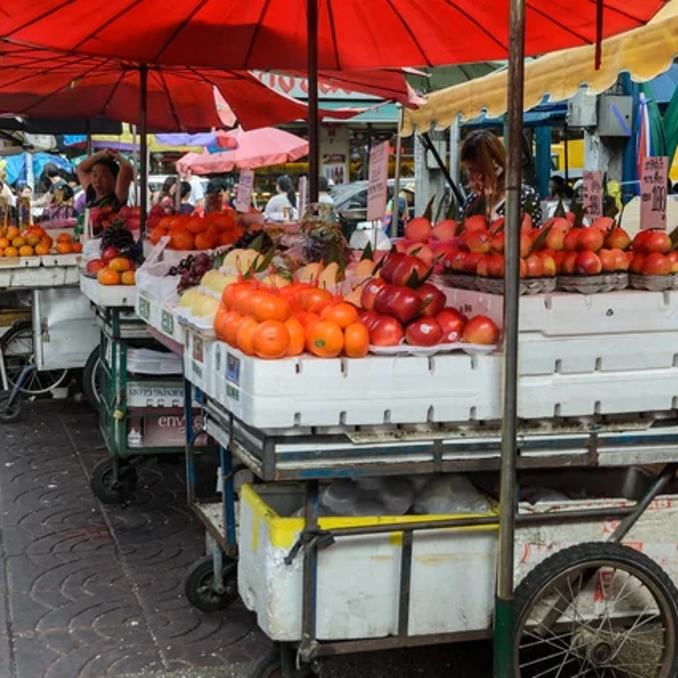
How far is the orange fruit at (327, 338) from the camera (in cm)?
319.5
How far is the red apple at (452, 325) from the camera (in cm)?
335.9
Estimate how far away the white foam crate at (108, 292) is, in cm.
560.5
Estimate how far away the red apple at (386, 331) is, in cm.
327.9
